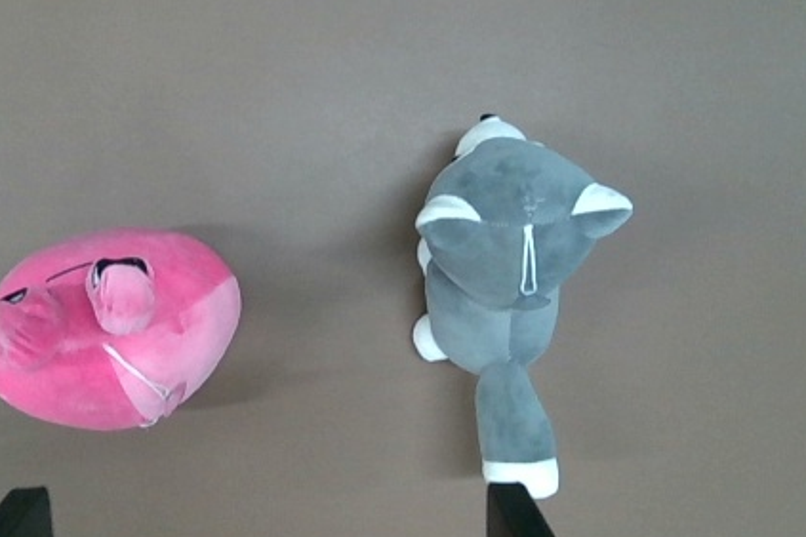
Which way should I jog the tool to line it up with the pink toy located at (113, 322), left or right?
left

gripper pushed 30 inches where it points... still short of the pink toy located at (113, 322)?
no

